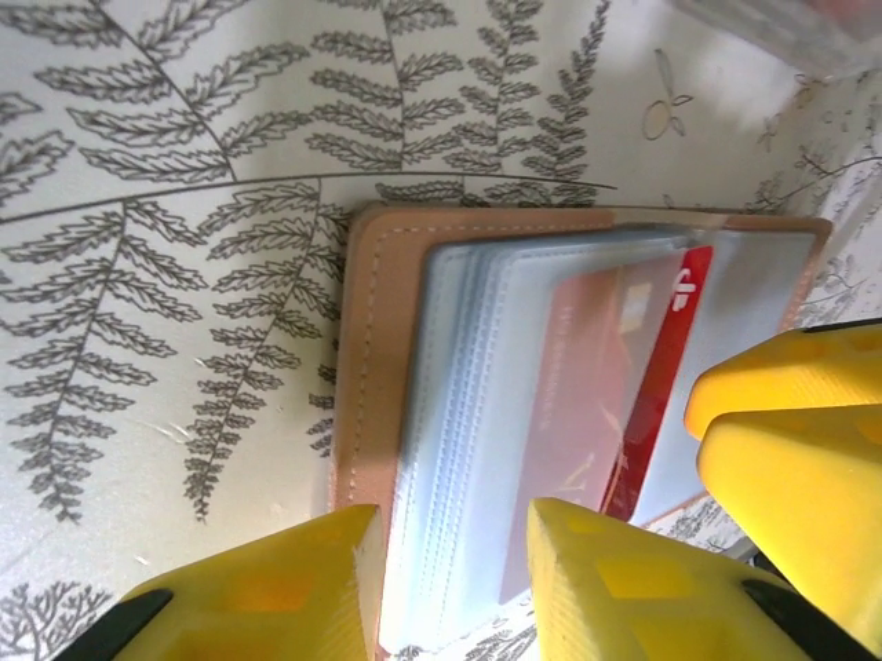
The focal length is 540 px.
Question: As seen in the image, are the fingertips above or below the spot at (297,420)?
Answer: Below.

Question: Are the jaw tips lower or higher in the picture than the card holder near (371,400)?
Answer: Lower.

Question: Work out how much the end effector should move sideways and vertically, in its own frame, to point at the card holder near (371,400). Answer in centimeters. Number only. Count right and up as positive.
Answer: (-1.4, 2.2)

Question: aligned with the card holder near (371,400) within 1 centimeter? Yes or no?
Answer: No.

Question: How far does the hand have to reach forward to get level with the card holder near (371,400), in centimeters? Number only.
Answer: 0.7

